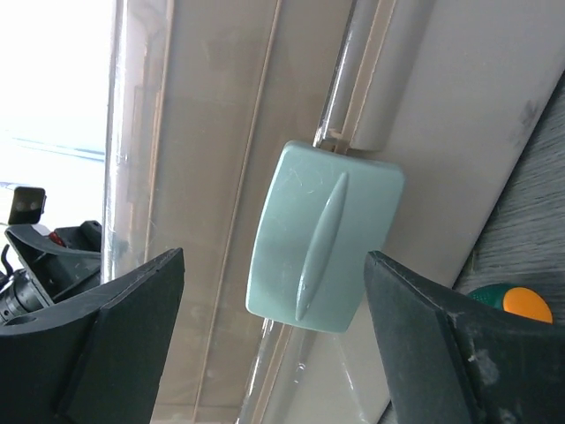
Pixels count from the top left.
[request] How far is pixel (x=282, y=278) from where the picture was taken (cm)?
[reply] 17 cm.
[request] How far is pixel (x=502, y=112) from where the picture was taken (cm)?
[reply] 17 cm.
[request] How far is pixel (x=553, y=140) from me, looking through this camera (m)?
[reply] 0.17 m.
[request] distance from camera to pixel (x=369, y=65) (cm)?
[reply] 15 cm.
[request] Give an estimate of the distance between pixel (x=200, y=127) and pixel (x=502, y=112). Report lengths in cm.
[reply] 16 cm.
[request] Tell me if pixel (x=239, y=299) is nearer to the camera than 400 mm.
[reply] Yes.
